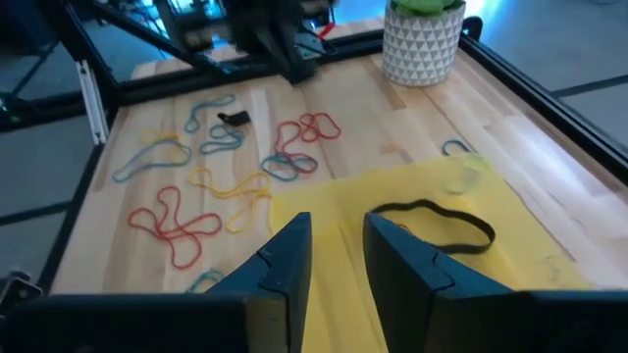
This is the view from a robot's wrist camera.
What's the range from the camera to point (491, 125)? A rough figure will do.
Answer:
~20 inches
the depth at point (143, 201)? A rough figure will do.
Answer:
~18 inches
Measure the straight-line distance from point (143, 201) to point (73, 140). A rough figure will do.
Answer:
~10 inches
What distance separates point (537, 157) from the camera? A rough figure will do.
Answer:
~17 inches
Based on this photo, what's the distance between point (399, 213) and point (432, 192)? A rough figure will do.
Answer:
~2 inches
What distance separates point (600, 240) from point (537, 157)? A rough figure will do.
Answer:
~5 inches
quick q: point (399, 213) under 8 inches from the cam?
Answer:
no
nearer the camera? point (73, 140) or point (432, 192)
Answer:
point (432, 192)
